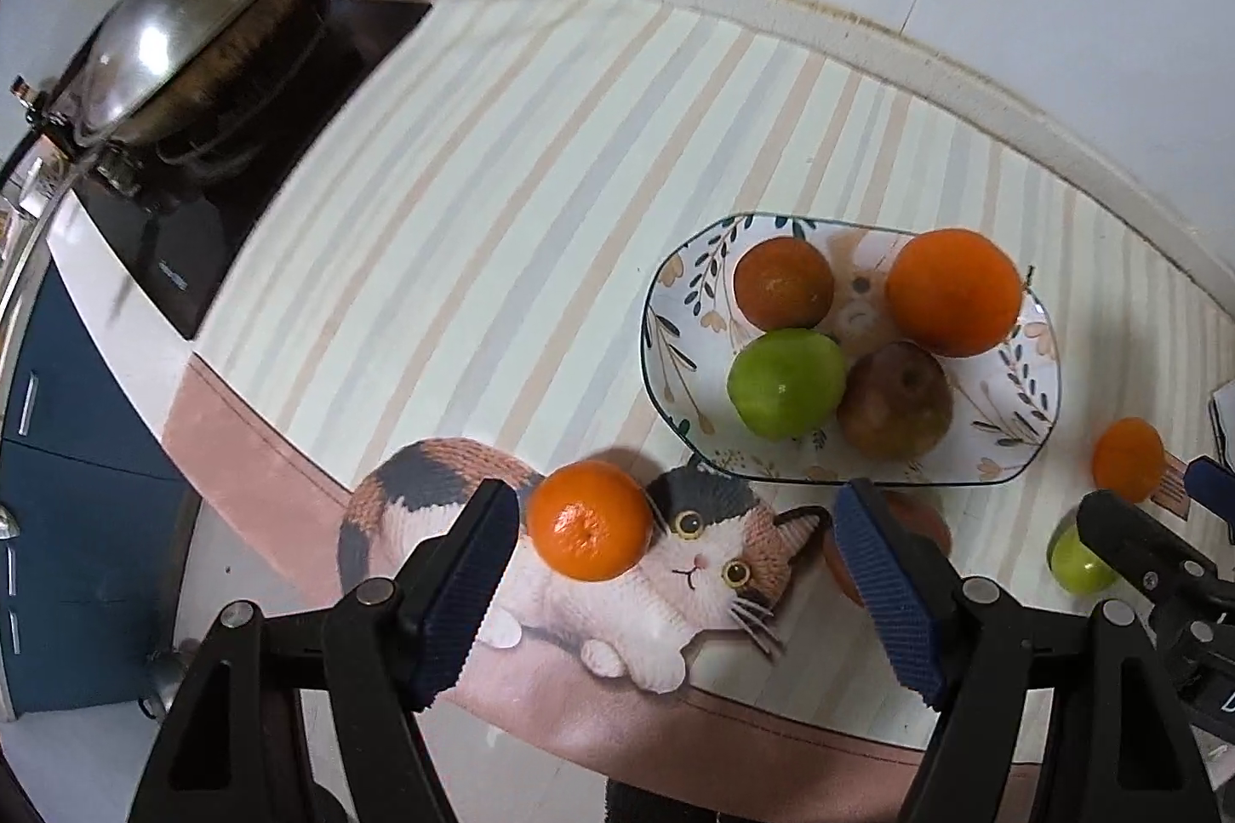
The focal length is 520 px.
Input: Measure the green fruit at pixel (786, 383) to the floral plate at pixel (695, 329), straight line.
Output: Roughly 76 millimeters in a straight line.
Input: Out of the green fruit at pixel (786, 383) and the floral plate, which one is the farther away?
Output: That would be the floral plate.
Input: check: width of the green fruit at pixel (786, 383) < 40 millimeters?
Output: no
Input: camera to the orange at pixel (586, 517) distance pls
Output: Depth: 237 millimeters.
